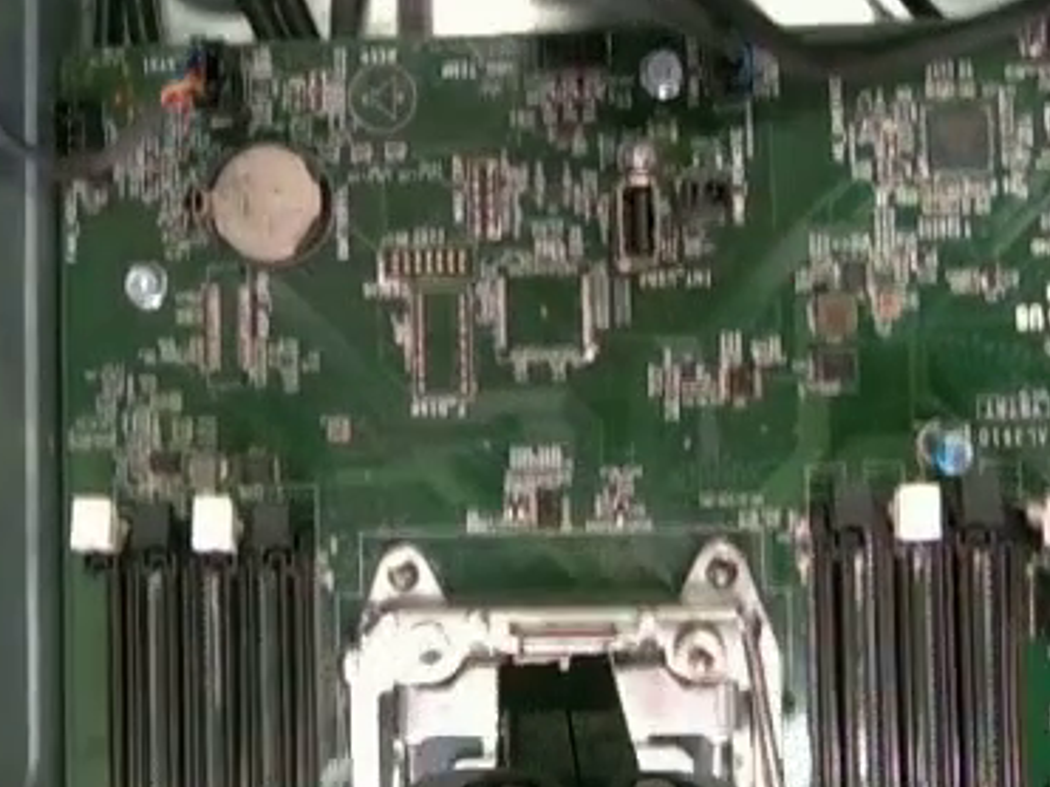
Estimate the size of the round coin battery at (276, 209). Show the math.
Actual size ≈ 2.2 cm
Edge pixels: (227, 160), (315, 248)
Size in the image = √((315 - 227)² + (248 - 160)²) = 124 px
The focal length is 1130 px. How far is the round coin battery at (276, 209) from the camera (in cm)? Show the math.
Depth = focal length · actual size / size in the image = 1130 · 2.2 / 124 = 20.0 cm
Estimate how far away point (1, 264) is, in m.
0.190
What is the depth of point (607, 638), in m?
0.191
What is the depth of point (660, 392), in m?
0.199
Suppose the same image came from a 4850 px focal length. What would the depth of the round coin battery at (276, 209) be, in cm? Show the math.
Depth = focal length · actual size / size in the image = 4850 · 2.2 / 124 = 86.0 cm
